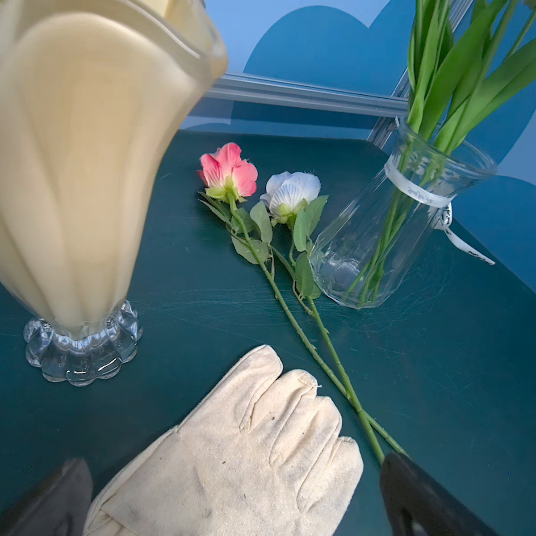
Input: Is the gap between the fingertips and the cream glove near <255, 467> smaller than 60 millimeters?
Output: no
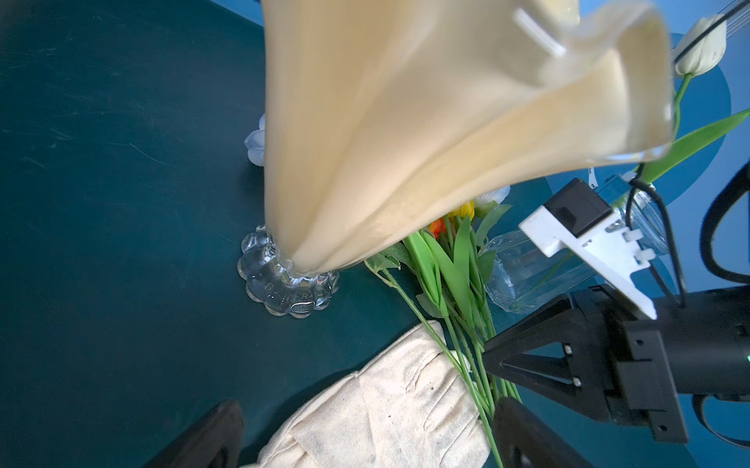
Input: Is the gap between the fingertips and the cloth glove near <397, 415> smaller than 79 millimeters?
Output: no
